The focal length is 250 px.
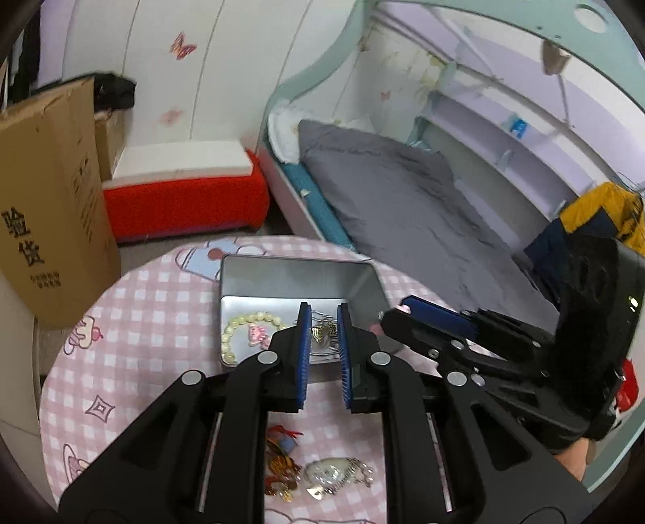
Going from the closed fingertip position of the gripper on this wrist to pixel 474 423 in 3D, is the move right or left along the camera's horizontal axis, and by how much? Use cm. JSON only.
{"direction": "right", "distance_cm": 4.0}

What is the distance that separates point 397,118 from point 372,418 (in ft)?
5.911

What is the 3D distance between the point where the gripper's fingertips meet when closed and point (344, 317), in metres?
0.025

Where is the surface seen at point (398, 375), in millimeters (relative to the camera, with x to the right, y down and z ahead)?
(23, 40, 68)

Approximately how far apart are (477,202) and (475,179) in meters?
0.159

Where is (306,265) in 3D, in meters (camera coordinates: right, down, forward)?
(-0.015, 0.015, 0.220)

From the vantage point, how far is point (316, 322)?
249 millimetres

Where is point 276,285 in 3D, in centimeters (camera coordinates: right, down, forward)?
(-4.6, 3.5, 23.5)

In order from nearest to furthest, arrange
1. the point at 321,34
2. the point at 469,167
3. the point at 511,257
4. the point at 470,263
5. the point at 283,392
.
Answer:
1. the point at 283,392
2. the point at 470,263
3. the point at 321,34
4. the point at 511,257
5. the point at 469,167

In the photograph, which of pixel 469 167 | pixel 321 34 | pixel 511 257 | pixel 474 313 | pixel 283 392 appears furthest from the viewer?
pixel 469 167

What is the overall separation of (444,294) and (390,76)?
134.3 cm

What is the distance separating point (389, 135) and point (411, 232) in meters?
1.105

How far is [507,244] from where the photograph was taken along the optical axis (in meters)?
1.240

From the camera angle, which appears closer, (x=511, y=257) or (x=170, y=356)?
(x=170, y=356)

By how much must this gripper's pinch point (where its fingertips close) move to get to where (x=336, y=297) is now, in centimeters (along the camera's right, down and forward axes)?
(1.4, 2.0, 14.4)

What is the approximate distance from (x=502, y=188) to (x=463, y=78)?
34.06 inches

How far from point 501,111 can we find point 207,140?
1.762 metres

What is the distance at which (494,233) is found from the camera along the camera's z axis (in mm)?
1178

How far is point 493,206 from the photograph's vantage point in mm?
1322

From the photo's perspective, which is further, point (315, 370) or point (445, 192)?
point (445, 192)

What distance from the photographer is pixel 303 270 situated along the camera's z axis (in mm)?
226

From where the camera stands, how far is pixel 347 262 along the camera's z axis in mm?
232

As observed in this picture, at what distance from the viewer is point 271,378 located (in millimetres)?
72

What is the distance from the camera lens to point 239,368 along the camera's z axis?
7.1 centimetres

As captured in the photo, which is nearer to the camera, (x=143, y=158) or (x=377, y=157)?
(x=143, y=158)

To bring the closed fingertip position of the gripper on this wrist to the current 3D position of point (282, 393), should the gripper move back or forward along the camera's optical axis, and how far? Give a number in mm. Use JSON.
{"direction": "back", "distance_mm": 64}

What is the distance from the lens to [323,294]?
0.263m
